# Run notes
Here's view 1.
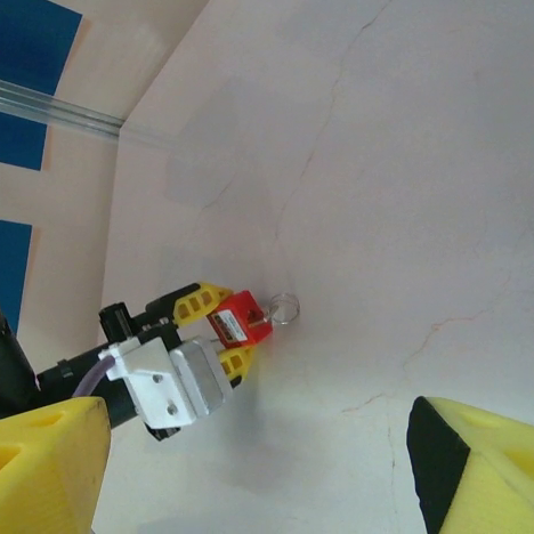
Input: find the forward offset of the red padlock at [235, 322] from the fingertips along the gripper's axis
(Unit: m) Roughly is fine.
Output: 0.21 metres
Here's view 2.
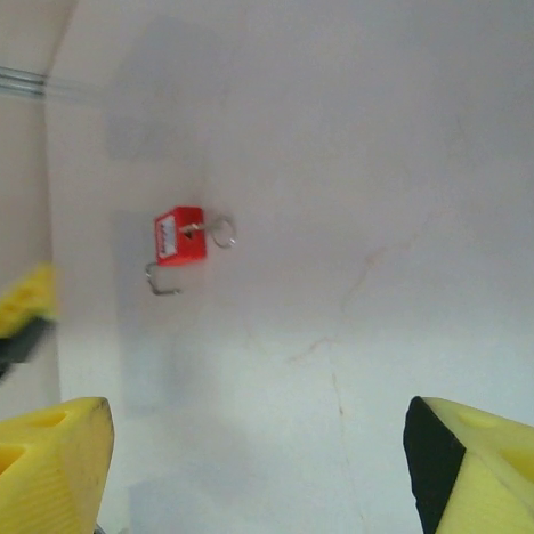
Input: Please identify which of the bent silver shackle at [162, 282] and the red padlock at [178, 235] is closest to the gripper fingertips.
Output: the red padlock
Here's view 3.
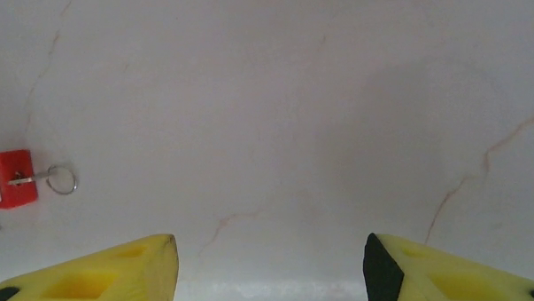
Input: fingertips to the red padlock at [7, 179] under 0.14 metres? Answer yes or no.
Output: no
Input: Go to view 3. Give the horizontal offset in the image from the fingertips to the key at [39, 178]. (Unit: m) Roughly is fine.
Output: left 0.16 metres
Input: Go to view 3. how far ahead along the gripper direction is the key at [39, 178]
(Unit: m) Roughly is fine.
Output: 0.13 metres
